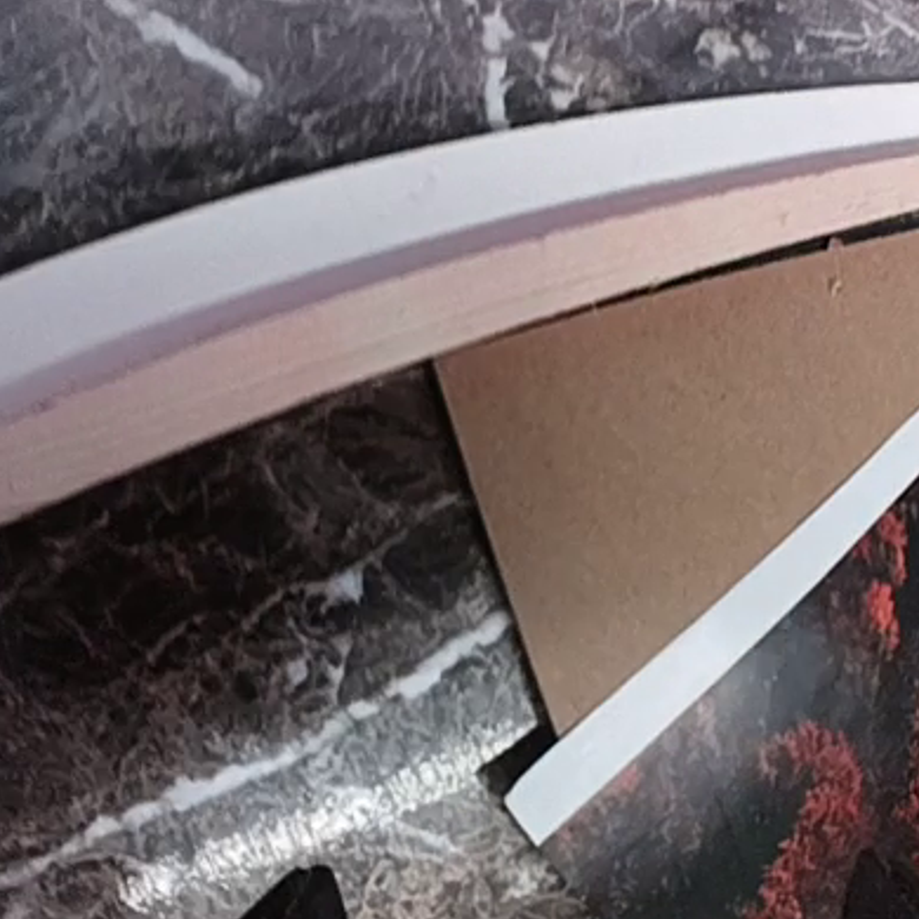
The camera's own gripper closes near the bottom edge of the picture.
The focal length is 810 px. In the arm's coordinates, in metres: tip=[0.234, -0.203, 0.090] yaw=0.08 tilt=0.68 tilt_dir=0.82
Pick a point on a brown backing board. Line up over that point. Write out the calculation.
Brown backing board: at (653, 437)
Spot straight below the gripper: (407, 752)
Error right in the image ≈ 0.057 m
Error up in the image ≈ 0.066 m
Image right, in the arm's axes = (cos(yaw), sin(yaw)) = (cos(0.08), sin(0.08)) = (0.997, 0.080)
Image up, in the arm's axes = (-sin(yaw), cos(yaw)) = (-0.080, 0.997)
Move = error right × image right + error up × image up = 0.057 × (0.997, 0.080) + 0.066 × (-0.080, 0.997) = (0.052, 0.070) m
New position = tip + move = (0.234, -0.203) + (0.052, 0.070) = (0.286, -0.133) m
Length of the move = √(0.052² + 0.070²) = 0.087 m
Lined up already (within 0.02 m)? 0.087 ≥ 0.02, so no
